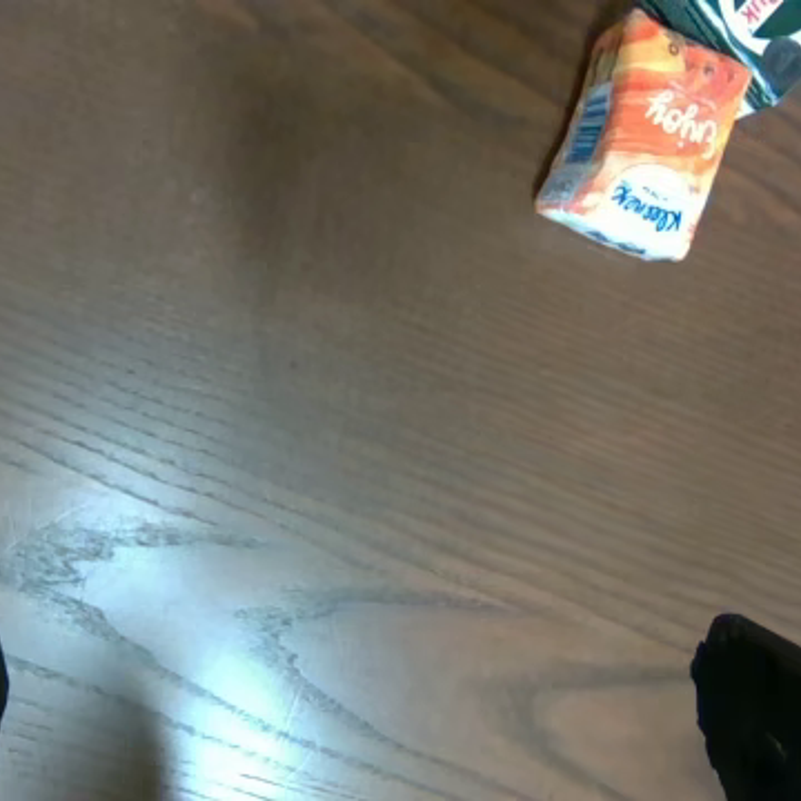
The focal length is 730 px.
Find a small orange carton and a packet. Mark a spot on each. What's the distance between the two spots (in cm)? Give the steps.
Small orange carton: at (657, 110), depth ≈ 24.8 cm
Packet: at (775, 34), depth ≈ 25.4 cm
Gap in the image plane ≈ 5.4 cm
Depth gap = 25.4 - 24.8 = 0.6 cm
Total distance = √(gap in the image plane² + depth gap²) = √(5.4² + 0.6²) = 5.4 cm
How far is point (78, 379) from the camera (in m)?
0.264
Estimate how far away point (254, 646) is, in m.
0.289
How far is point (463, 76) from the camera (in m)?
0.270
